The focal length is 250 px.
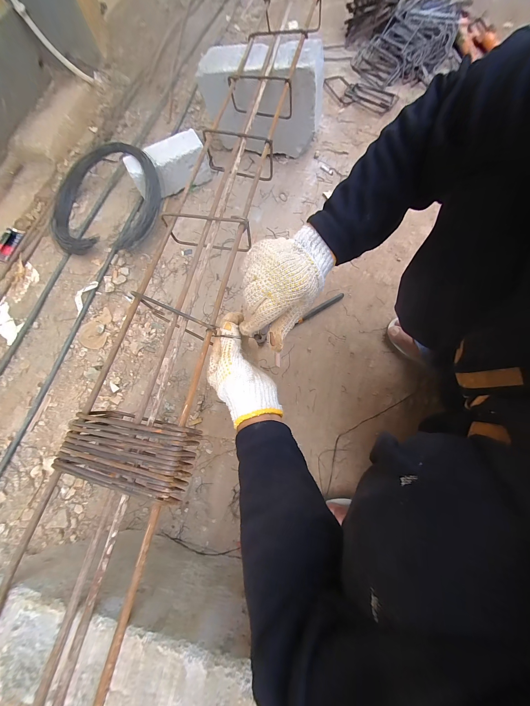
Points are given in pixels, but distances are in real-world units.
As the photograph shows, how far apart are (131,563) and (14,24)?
1.391 m

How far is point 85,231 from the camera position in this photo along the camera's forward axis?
0.661m

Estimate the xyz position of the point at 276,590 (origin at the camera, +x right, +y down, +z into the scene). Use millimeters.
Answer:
(8, 168, 174)

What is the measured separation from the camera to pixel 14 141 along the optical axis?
744 mm

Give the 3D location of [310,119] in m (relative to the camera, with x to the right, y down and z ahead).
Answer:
(0.113, -0.577, 0.608)

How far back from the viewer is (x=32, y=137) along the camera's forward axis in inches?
29.31

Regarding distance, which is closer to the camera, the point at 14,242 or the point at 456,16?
the point at 14,242

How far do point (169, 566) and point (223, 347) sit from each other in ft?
1.050

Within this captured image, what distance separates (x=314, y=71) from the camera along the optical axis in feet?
1.728

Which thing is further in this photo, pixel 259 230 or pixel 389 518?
pixel 259 230

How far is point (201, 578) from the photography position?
0.336 metres

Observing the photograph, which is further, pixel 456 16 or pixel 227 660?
pixel 456 16

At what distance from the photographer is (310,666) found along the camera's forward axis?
0.447 feet

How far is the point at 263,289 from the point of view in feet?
0.857

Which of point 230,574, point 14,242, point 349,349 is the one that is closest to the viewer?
point 230,574

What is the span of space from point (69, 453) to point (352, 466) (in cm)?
43.2

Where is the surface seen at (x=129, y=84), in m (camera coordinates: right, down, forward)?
(-0.497, -0.984, 0.901)

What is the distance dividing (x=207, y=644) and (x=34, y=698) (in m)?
0.152

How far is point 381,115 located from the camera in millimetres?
725

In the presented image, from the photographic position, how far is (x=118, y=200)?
0.693m

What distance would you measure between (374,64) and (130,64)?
86.9cm

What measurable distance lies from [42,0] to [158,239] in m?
0.791

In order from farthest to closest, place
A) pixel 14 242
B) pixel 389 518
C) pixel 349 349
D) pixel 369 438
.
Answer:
pixel 14 242, pixel 349 349, pixel 369 438, pixel 389 518
